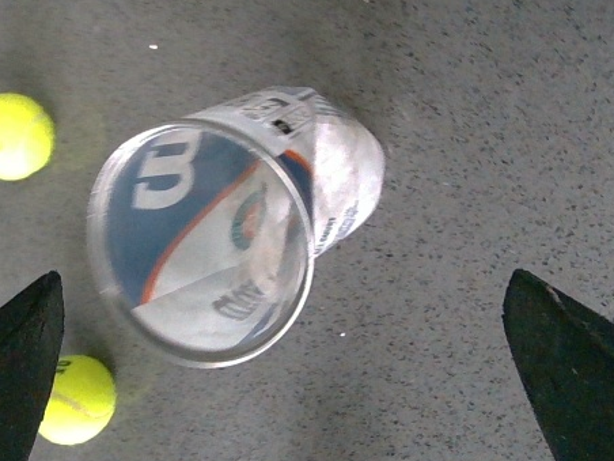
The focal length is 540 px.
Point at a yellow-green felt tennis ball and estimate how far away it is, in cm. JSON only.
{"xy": [6, 136], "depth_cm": 40.5}
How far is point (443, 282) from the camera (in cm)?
32.6
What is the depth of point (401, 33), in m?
0.321
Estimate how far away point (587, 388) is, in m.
0.079
